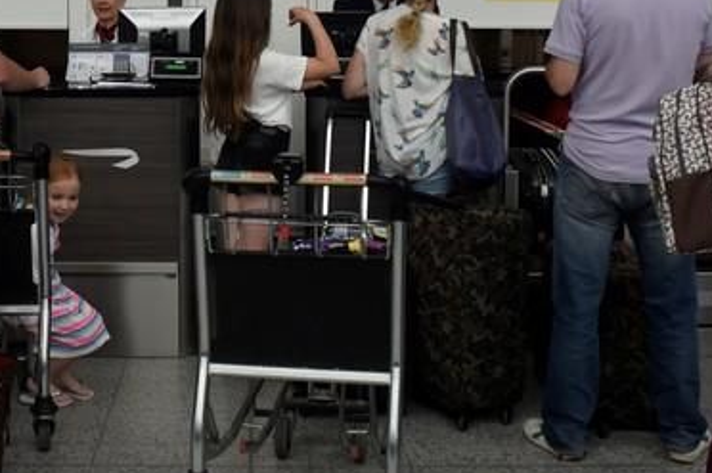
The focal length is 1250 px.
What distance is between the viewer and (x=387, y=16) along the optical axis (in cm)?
390

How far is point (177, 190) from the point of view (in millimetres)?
4678

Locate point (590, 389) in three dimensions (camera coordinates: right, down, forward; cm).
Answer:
(67, 44, 363)

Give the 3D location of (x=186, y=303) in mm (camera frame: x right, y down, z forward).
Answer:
(-647, 255, 4793)

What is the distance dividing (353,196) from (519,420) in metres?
0.93

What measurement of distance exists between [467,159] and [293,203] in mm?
1117

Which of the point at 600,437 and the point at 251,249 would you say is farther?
the point at 600,437

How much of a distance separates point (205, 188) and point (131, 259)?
180 centimetres

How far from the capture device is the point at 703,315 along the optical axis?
16.1 ft

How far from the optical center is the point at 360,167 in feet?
15.3

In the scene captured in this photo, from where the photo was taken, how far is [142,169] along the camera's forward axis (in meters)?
4.65

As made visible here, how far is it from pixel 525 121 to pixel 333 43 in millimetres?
841

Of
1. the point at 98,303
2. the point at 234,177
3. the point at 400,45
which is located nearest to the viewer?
the point at 234,177

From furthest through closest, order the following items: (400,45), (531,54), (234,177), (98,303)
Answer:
(531,54) → (98,303) → (400,45) → (234,177)

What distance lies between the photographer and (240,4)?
3.93m

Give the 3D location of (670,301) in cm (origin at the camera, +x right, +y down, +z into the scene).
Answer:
(88, 18, 354)

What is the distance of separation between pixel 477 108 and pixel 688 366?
0.99m

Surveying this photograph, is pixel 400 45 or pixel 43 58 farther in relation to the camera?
pixel 43 58

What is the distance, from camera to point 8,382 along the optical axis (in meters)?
3.35

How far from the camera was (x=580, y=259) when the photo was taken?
3.52 m

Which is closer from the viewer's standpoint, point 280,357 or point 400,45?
point 280,357

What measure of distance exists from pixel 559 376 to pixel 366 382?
35.2 inches

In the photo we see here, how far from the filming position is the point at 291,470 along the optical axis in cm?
358
